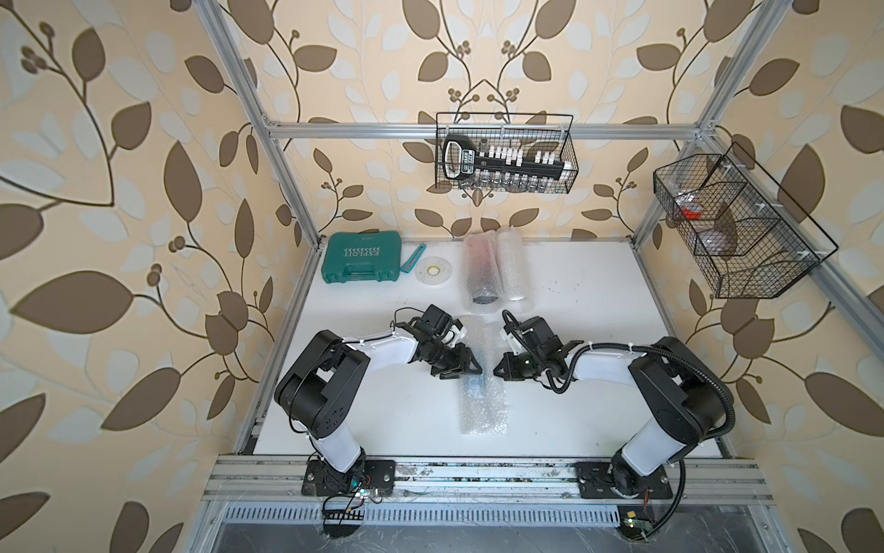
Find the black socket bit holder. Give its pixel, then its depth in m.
(461, 158), 0.857 m
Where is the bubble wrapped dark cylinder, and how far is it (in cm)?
(485, 278), 99.5 cm
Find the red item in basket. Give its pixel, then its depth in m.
(685, 214), 0.829 m
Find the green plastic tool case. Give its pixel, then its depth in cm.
(377, 256), 111.9 cm
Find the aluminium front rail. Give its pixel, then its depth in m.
(232, 479), 0.770 m
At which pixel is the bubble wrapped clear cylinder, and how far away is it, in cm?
(512, 267), 104.9 cm
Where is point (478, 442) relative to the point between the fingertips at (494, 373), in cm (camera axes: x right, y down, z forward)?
-4.9, 13.5, -10.5
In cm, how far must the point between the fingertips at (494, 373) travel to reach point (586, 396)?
24.2
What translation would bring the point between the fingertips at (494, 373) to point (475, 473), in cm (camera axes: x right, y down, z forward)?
-5.9, 18.3, -15.1
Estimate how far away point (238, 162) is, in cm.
84.4
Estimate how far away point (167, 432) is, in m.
0.649
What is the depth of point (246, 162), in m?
0.897
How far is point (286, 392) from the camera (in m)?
0.482
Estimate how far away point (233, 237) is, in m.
0.844
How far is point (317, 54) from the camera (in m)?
0.810
